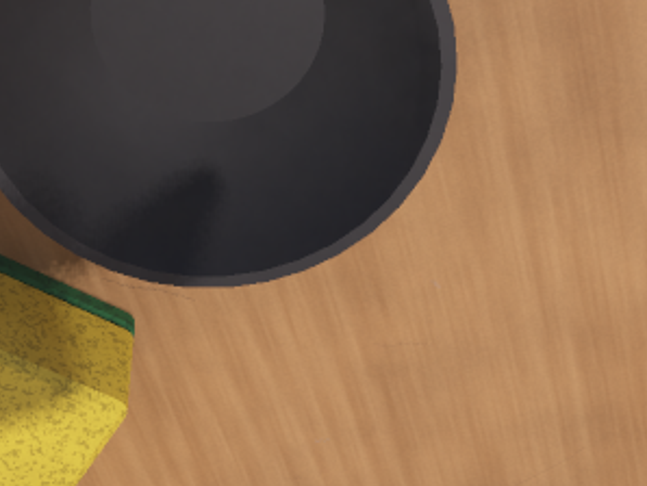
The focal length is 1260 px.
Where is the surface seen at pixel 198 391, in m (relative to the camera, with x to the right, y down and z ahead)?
(-0.032, 0.038, 0.324)

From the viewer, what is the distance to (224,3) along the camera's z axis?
10.32 inches

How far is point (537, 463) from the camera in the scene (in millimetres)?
346

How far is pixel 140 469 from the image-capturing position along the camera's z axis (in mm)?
338

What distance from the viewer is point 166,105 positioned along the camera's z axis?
274 mm

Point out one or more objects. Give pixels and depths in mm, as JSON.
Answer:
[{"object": "bowl", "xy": [205, 59], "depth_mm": 269}]

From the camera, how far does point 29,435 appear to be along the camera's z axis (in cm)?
28.1

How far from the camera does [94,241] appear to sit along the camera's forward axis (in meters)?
0.258

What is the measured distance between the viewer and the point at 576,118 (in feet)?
0.944

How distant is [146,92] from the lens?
0.272 metres
